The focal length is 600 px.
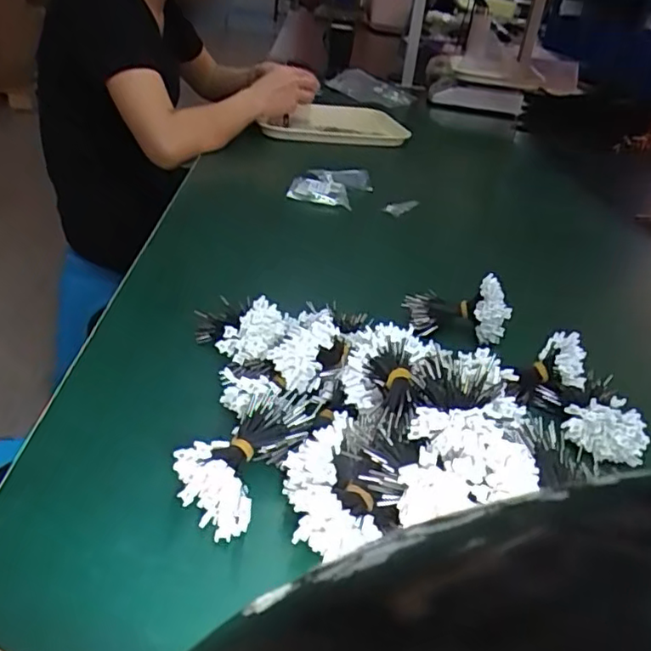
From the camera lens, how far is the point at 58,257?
1.797m

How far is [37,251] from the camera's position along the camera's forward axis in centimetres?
179.8

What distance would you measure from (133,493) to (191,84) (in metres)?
1.164

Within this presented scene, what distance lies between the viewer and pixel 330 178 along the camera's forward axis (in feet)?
2.903

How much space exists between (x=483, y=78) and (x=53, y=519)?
1410mm

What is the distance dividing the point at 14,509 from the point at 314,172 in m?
0.666

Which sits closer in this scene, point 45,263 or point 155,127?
point 155,127

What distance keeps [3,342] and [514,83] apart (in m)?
1.553

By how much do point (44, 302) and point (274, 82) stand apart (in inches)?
41.88

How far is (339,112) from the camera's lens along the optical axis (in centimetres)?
127.0

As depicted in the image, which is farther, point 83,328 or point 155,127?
point 83,328

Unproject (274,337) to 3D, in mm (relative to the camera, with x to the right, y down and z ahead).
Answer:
(-39, 9, 459)

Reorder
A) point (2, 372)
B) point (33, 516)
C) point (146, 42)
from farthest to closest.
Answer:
point (2, 372), point (146, 42), point (33, 516)

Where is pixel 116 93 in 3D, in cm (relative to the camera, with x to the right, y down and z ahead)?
(-32.5, -36.0, 93.5)

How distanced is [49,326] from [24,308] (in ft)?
0.350

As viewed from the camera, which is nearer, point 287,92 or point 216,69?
point 287,92

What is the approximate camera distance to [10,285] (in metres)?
1.791

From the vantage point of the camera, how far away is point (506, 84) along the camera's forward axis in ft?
4.760

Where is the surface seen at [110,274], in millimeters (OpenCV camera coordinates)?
(-420, -101, 1182)

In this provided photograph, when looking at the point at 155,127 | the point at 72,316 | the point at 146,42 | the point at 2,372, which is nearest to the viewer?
the point at 155,127

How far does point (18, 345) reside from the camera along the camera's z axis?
68.33 inches

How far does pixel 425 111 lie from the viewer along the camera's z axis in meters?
1.560

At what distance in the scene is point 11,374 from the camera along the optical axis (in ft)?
5.656
